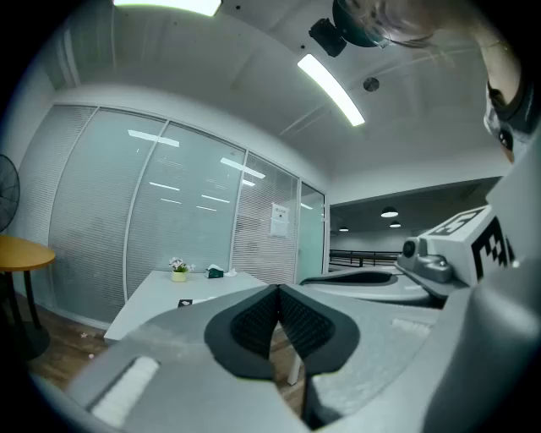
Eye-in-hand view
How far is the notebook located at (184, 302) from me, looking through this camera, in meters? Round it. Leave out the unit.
0.5
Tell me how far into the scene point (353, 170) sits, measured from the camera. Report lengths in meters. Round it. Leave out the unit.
2.3
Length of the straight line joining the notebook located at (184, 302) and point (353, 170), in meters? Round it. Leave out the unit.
3.1
